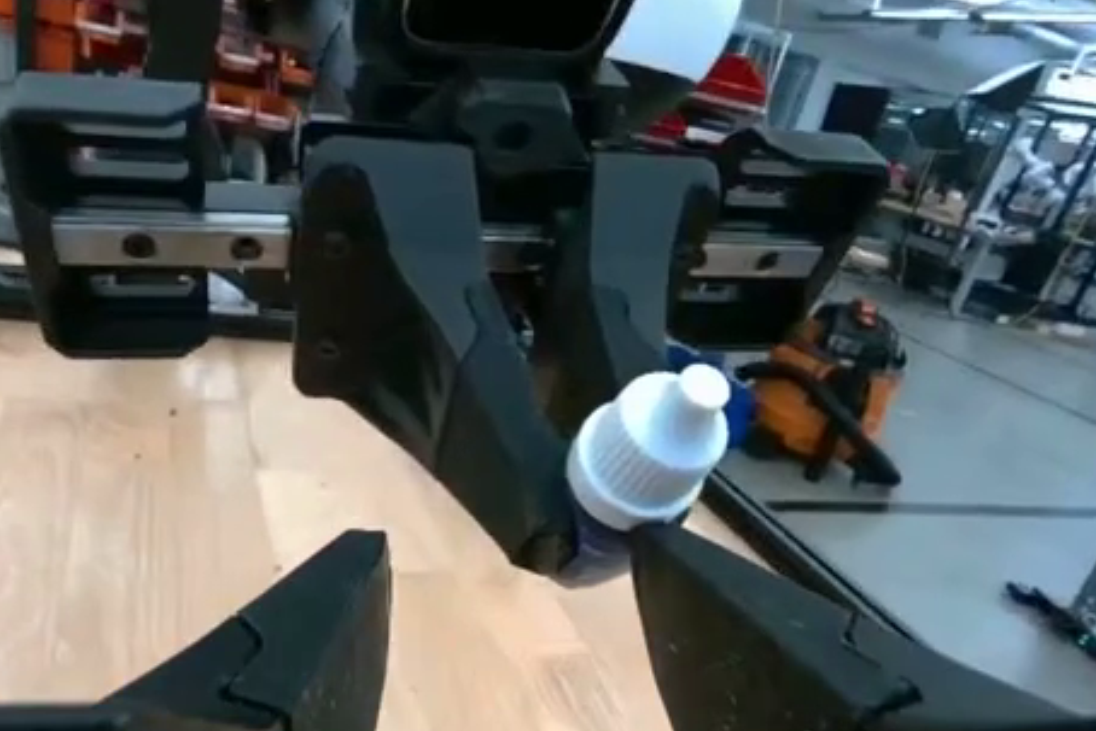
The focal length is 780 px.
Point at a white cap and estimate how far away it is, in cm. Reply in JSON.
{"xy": [653, 454], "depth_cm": 9.3}
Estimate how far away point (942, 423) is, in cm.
348.5
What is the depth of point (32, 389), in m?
0.49
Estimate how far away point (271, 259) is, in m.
0.15
